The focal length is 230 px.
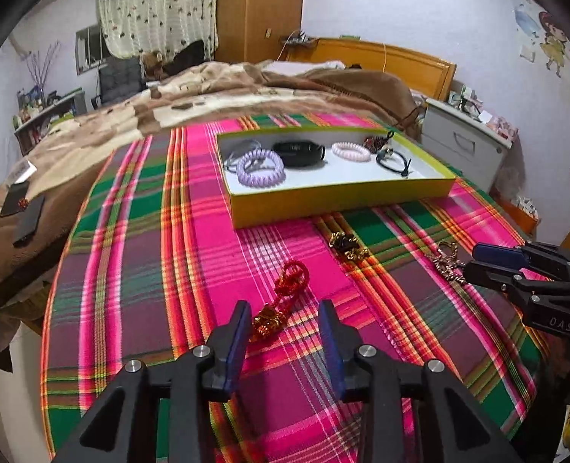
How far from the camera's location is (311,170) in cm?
27.0

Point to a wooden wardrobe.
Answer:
(259, 18)

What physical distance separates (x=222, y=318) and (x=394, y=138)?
36.8 centimetres

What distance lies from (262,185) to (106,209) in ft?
0.59

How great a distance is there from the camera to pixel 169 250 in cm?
16.9

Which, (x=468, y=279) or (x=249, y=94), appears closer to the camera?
(x=468, y=279)

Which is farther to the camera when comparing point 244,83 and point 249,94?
point 244,83

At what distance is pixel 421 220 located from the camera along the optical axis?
0.723 ft

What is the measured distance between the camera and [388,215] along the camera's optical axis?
220 mm

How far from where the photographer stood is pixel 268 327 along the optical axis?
126 millimetres

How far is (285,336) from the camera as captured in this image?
0.420 ft

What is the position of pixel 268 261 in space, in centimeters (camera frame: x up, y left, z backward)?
(-2.2, 1.2, -16.8)

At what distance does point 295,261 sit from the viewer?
0.15 meters

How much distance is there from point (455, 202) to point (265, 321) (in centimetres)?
29.7

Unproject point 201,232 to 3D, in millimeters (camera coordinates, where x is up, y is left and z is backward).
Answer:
(0, 70, -186)

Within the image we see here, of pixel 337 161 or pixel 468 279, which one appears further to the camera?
pixel 337 161

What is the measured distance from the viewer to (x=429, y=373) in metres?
0.06

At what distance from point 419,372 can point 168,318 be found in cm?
14.0
